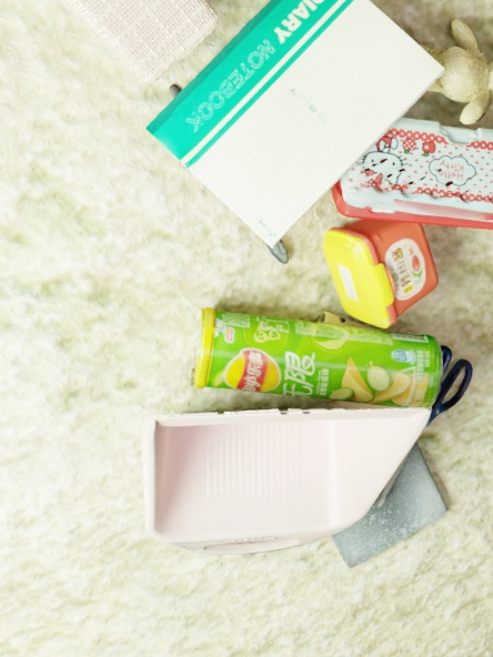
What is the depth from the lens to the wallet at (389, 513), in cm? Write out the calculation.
Opposite edges: (431, 472), (348, 565)
Actual size across the view ≈ 12.6 cm
Size in the image = √((431 − 348)² + (565 − 472)²) = 125 px
Focal length ≈ 1020 px
Depth = focal length × actual size ÷ size in the image = 1020 × 12.6 ÷ 125 = 102.8 cm
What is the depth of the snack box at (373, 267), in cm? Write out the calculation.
Opposite edges: (330, 274), (437, 274)
Actual size across the view ≈ 9.7 cm
Size in the image = 437 − 330 = 107 px
Depth = focal length × actual size ÷ size in the image = 1020 × 9.7 ÷ 107 = 92.5 cm
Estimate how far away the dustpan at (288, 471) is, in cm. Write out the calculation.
Opposite edges: (146, 444), (419, 437)
Actual size across the view ≈ 23.4 cm
Size in the image = √((419 − 146)² + (444 − 437)²) = 273 px
Depth = focal length × actual size ÷ size in the image = 1020 × 23.4 ÷ 273 = 87.4 cm
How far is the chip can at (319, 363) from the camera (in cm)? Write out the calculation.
Opposite edges: (200, 346), (444, 374)
Actual size across the view ≈ 21.9 cm
Size in the image = √((444 − 200)² + (374 − 346)²) = 246 px
Depth = focal length × actual size ÷ size in the image = 1020 × 21.9 ÷ 246 = 90.8 cm
